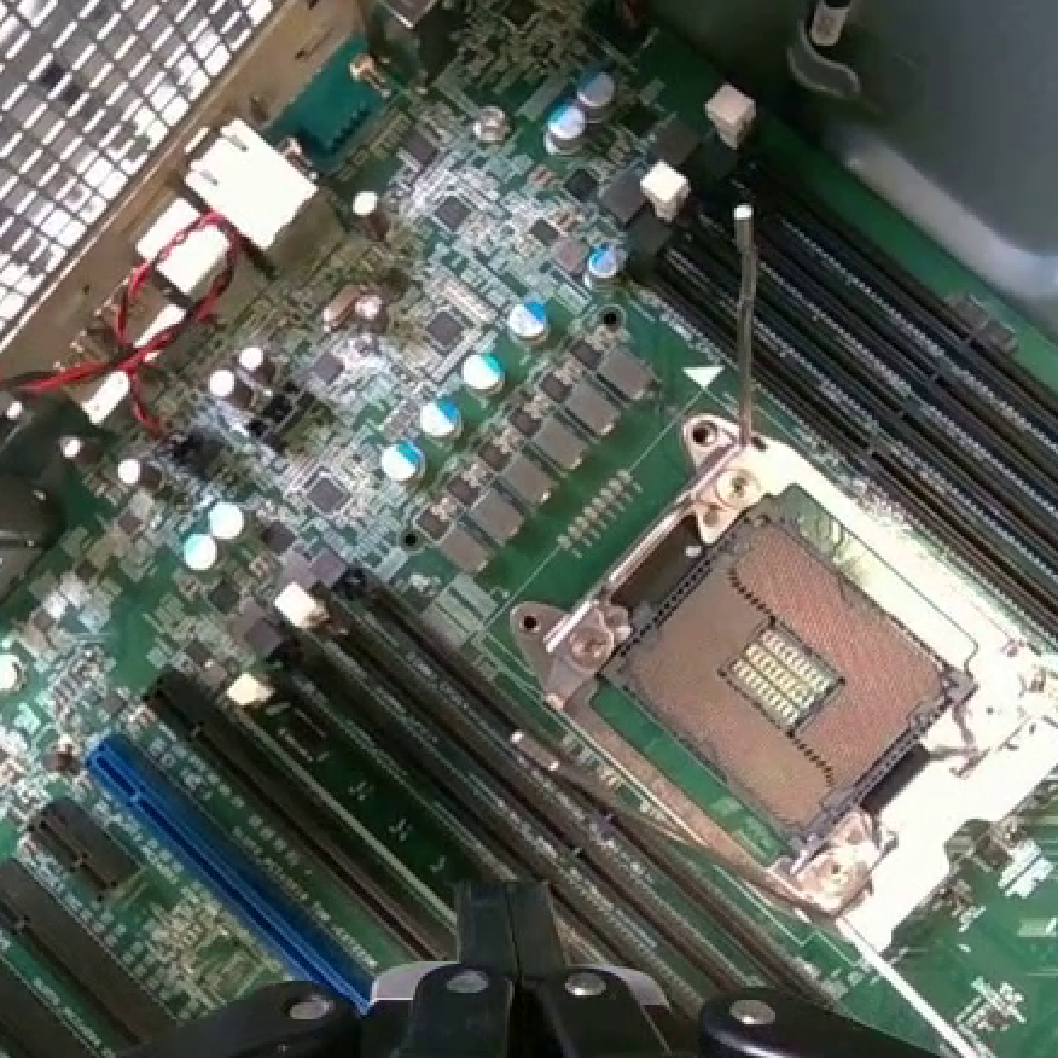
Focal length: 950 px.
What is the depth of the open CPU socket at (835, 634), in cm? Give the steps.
True size ≈ 6.7 cm
Endpoints: (712, 771), (920, 542)
Size in the image = √((920 − 712)² + (771 − 542)²) = 309 px
Distance from the camera = focal length × true size / size in the image = 950 × 6.7 / 309 = 20.6 cm
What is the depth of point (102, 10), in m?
0.15
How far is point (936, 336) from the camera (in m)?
0.20
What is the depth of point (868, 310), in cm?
20.1
